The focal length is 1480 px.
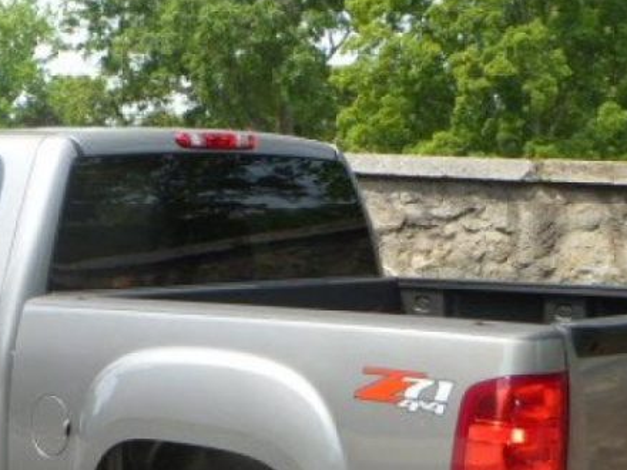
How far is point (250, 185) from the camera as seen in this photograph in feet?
18.1

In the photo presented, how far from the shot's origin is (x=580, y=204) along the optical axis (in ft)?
23.5

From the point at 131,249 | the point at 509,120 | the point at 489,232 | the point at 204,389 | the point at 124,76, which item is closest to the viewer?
the point at 204,389

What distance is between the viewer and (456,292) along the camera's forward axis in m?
5.87

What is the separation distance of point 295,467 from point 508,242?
145 inches

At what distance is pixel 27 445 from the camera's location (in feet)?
14.9

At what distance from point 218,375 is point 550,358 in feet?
3.15

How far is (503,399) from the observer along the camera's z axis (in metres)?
3.51

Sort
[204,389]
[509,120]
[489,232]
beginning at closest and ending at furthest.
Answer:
[204,389], [489,232], [509,120]

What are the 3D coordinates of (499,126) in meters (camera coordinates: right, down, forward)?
(4.98, -2.92, 40.39)

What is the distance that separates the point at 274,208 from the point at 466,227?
2.08 m

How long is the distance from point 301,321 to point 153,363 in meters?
0.53

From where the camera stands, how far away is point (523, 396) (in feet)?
11.5

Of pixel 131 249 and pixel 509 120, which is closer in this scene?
pixel 131 249

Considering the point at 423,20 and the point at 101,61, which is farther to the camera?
the point at 101,61

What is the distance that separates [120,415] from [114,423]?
0.12 ft

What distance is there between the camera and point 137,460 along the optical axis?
4366 millimetres

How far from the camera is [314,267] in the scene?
5692mm

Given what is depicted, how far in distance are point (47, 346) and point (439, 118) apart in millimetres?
38829

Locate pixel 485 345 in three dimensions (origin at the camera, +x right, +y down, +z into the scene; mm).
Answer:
(406, 262, 3539)

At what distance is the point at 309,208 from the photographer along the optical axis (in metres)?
5.74

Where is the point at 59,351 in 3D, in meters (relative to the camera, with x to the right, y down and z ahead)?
(-0.77, 0.35, 4.48)

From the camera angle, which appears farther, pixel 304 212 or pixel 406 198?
pixel 406 198
